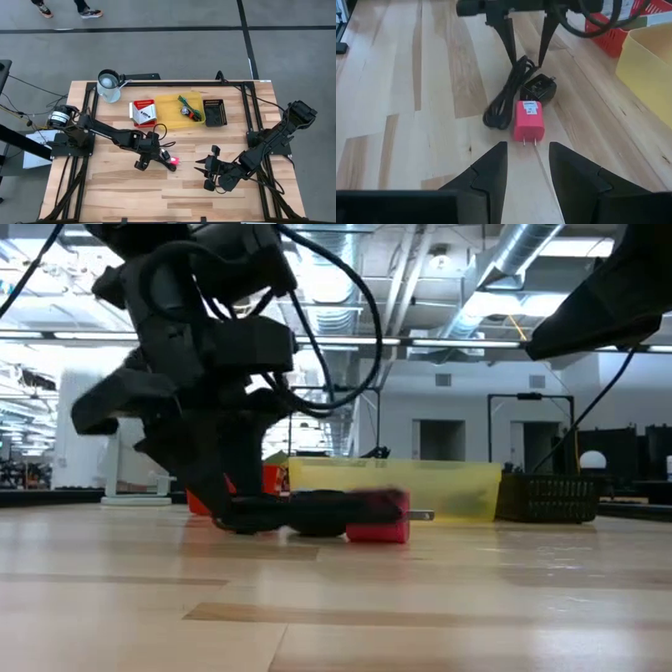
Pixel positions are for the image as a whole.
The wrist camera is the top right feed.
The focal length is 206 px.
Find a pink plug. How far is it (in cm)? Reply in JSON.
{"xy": [528, 120], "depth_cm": 23.0}
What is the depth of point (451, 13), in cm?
44.4
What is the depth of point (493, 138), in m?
0.253
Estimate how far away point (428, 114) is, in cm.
27.3
